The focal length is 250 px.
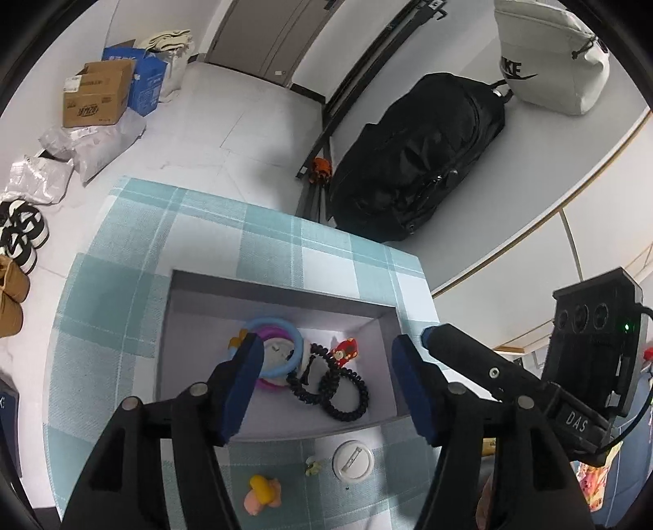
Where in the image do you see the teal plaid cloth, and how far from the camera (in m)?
(229, 228), 0.244 m

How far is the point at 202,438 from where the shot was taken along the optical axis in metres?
0.053

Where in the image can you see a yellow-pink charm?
[262, 494]

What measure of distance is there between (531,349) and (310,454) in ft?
5.809

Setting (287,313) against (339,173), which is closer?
(287,313)

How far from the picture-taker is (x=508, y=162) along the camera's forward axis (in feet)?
1.117

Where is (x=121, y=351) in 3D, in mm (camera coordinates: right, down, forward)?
(-150, 54, 133)

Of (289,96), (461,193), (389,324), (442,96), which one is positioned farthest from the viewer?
(289,96)

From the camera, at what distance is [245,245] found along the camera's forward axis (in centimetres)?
24.5

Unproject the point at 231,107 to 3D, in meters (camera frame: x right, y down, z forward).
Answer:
(-0.570, -1.027, 1.177)

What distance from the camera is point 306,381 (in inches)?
7.35

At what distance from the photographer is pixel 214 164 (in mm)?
874

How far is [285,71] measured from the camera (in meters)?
1.659

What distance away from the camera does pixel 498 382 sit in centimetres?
9.5

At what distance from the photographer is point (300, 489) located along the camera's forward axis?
0.144m

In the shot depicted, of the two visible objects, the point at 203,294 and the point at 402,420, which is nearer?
the point at 203,294

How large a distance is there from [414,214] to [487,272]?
18.7cm

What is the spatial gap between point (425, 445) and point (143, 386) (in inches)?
11.00

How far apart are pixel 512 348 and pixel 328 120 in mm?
1982
